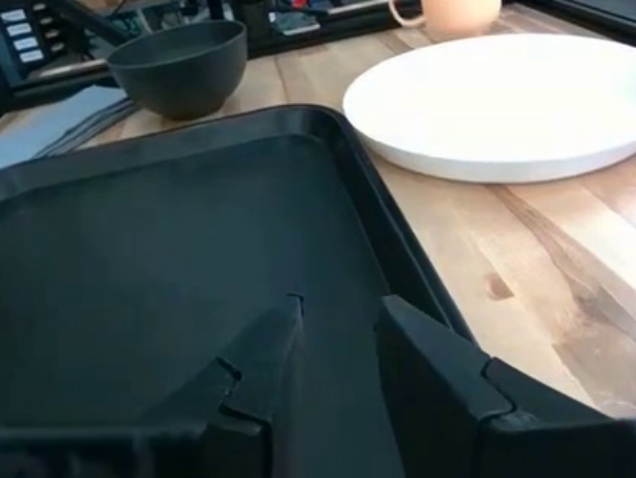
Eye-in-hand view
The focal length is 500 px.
How far apart are the surface at (x=211, y=262) and the surface at (x=532, y=343) in real space, point to point? No need to be exact. 195 mm
How far apart are the surface at (x=587, y=80) and the surface at (x=282, y=415) in real space, point to point? No need to be exact. 498 mm
How far apart are the surface at (x=393, y=389) and the surface at (x=441, y=142) in real space, point to point? No need to be exact. 343 mm
camera to the surface at (x=211, y=262) longer than camera to the surface at (x=393, y=389)? Reply YES or NO. YES
